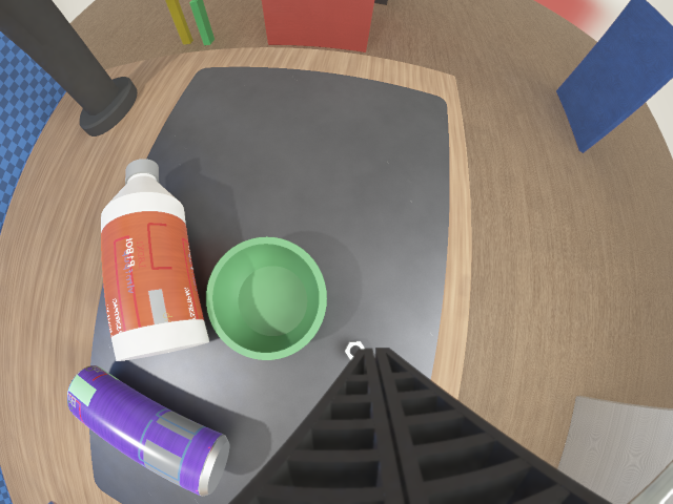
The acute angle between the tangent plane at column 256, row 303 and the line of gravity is 90 deg.
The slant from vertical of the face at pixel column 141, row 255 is 61 deg.
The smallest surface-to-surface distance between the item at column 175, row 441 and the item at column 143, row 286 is 0.03 m.
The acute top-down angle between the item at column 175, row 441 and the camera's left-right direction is 15 deg.
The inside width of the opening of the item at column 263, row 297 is 0.07 m.
